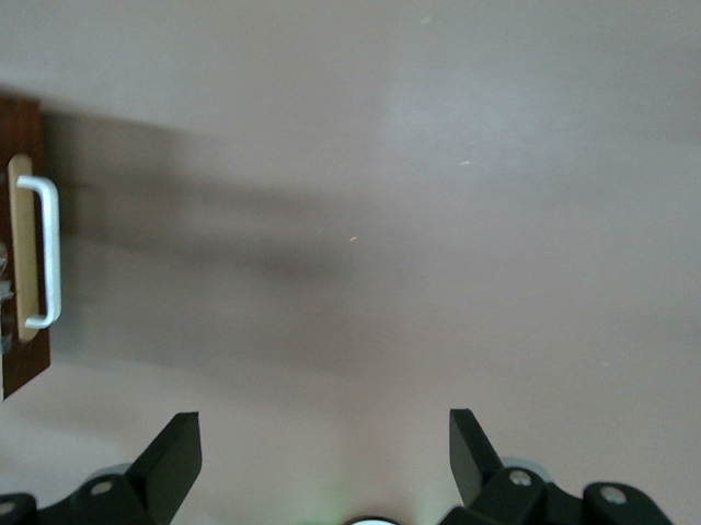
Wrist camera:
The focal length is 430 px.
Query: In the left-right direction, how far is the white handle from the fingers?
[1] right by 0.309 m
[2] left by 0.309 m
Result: 2
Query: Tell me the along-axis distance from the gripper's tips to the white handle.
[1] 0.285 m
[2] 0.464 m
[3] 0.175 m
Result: 1
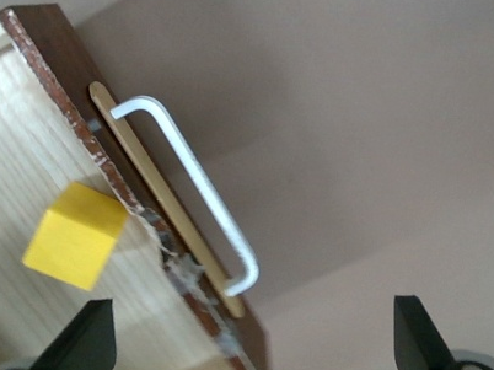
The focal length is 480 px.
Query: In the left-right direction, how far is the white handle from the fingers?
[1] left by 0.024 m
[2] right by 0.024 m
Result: 1
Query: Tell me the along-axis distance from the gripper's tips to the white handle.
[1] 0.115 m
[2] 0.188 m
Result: 2
